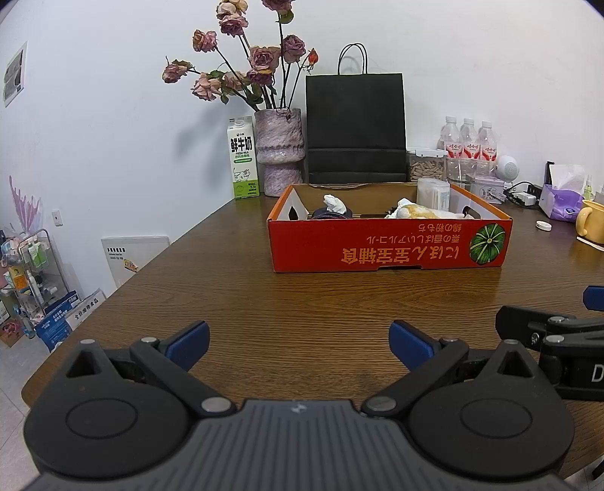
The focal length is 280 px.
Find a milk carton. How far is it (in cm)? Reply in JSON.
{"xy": [242, 166], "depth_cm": 77.0}
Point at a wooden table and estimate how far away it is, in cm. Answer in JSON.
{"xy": [302, 309], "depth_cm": 29.7}
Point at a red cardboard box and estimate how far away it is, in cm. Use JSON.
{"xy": [389, 245], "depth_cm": 33.6}
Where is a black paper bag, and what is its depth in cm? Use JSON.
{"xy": [355, 128], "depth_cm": 66.9}
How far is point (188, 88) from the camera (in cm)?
78.5
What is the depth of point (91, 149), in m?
0.931
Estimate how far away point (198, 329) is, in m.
0.132
